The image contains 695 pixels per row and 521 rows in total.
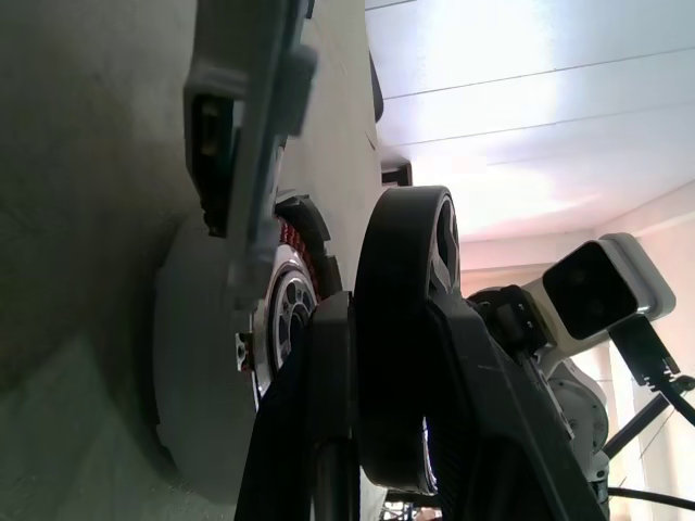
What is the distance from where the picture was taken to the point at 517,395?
2.38 inches

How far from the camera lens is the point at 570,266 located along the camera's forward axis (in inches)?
8.76

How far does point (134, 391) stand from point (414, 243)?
71 millimetres

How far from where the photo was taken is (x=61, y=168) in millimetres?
79

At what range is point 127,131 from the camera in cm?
9.8

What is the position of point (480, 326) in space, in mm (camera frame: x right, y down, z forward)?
(23, 11, 73)

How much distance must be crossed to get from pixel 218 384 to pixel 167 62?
88mm

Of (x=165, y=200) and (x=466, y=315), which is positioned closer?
(x=466, y=315)

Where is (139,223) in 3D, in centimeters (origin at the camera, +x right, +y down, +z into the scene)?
(-5.0, -0.9, 10.0)

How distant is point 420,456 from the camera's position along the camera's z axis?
0.281ft

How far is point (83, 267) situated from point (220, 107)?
48 millimetres

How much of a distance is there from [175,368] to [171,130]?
0.063m

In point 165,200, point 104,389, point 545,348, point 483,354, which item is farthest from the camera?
point 545,348

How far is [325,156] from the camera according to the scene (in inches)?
11.03

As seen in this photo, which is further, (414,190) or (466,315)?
(414,190)

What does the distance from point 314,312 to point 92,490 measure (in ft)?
0.182

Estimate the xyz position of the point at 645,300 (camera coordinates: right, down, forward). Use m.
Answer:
(0.146, 0.019, 0.206)

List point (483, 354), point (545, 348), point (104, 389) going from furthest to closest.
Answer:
point (545, 348), point (104, 389), point (483, 354)

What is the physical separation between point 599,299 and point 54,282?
22.9 cm

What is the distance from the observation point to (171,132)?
11.4 cm

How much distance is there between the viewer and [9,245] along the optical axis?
0.224 feet

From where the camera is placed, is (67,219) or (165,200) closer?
(67,219)

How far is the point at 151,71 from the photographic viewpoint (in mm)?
108
